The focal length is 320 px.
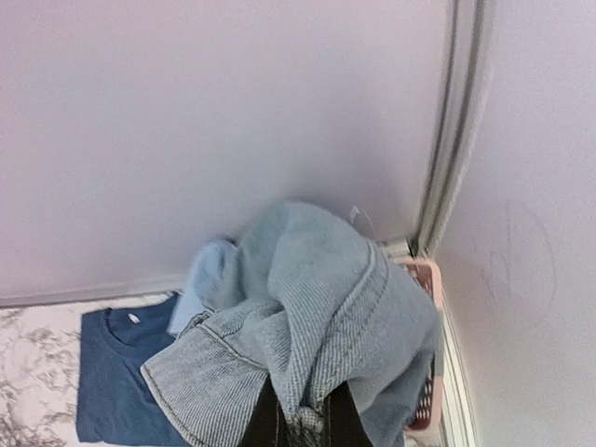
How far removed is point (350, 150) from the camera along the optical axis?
335 mm

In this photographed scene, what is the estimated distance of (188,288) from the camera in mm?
404

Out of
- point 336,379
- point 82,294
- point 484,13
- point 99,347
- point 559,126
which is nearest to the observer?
point 336,379

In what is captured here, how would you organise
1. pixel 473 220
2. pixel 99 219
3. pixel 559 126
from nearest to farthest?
1. pixel 559 126
2. pixel 473 220
3. pixel 99 219

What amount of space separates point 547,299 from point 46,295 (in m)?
0.849

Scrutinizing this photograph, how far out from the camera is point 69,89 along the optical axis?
23.2 centimetres

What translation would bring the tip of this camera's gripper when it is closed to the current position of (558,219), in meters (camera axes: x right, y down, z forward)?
(0.199, -0.053, 0.088)

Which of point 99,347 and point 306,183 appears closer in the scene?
point 306,183

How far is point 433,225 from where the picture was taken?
43.3 centimetres

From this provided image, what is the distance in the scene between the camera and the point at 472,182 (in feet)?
1.072

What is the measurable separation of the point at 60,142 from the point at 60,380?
1.497 ft

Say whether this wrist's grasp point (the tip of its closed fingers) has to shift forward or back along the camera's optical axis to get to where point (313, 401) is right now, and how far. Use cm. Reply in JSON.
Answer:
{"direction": "back", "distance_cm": 1.9}

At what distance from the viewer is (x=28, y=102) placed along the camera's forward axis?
229 mm

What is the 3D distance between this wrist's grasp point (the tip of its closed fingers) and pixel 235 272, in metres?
0.308

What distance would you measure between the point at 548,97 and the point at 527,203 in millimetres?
95

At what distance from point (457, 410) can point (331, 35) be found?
0.454 metres

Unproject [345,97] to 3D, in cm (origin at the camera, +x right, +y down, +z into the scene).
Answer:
(5.1, -11.5, 28.0)

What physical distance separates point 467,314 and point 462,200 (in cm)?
15.4

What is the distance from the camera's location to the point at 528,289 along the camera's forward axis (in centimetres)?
23.2

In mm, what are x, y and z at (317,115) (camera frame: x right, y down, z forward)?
(26, -102, 295)

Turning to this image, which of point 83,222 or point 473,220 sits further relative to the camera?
point 83,222

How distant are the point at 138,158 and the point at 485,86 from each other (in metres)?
0.357

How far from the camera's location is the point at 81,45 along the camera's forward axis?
7.92 inches

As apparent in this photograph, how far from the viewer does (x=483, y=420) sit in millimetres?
307

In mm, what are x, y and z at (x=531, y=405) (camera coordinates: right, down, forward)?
(231, 177, 212)

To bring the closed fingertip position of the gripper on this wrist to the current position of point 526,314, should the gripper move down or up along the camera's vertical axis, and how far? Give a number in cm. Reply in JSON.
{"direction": "down", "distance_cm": 3.5}

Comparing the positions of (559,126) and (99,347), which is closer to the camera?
(559,126)
